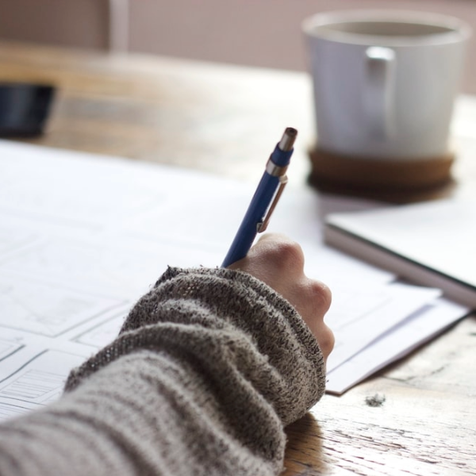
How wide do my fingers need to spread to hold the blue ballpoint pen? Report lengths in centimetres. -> 1.0
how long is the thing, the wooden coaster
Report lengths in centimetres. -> 8.6
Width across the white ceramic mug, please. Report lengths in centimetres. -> 8.9
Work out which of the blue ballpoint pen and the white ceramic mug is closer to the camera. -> blue ballpoint pen
